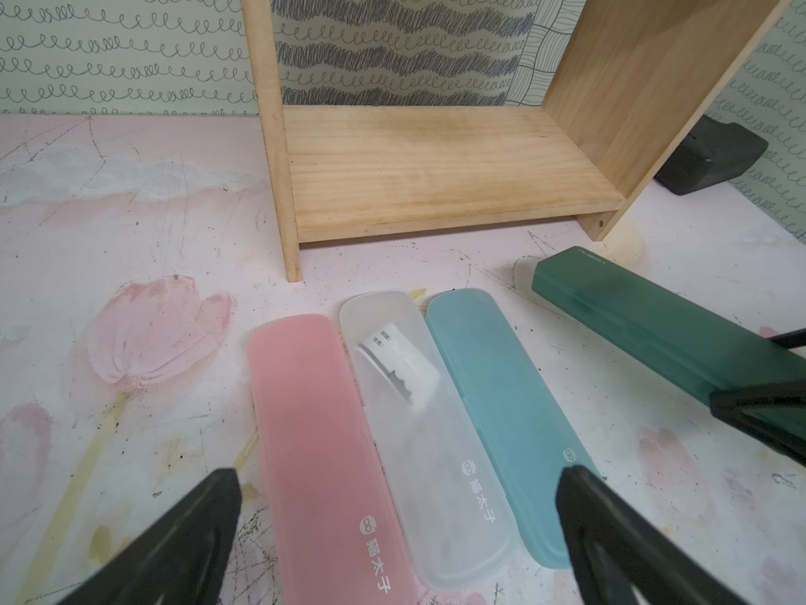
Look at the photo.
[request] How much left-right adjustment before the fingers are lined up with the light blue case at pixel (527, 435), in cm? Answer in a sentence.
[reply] That's 10.1 centimeters to the right.
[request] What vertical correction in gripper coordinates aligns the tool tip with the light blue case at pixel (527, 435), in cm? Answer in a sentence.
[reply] It's 12.3 centimeters down.
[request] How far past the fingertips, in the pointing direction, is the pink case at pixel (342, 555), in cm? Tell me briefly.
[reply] Roughly 5.6 centimeters.
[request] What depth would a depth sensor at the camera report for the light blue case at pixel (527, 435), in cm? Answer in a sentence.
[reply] It's about 26.4 centimeters away.
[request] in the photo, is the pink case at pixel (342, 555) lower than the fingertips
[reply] Yes.
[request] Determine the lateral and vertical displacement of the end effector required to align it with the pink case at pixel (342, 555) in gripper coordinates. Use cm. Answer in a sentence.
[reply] The gripper should go 3.4 centimeters to the left and 14.1 centimeters down.
